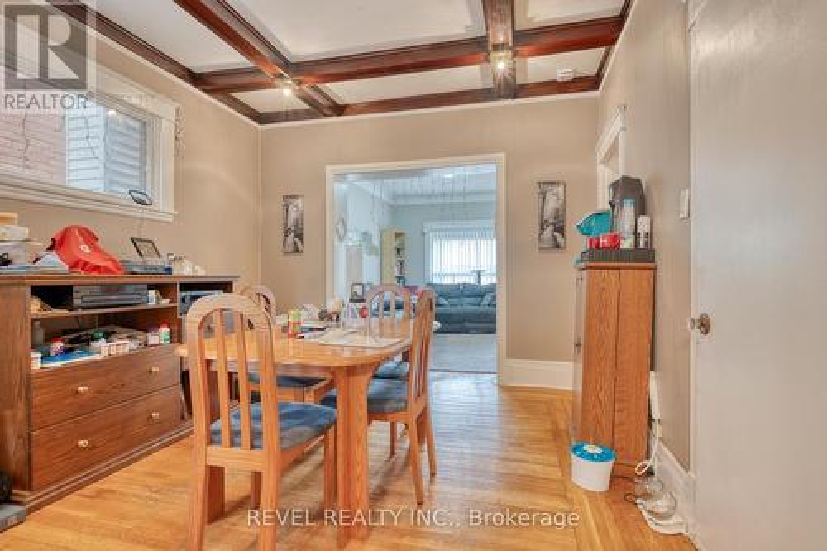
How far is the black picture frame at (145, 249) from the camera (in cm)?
300.8
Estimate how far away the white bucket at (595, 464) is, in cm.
201.2
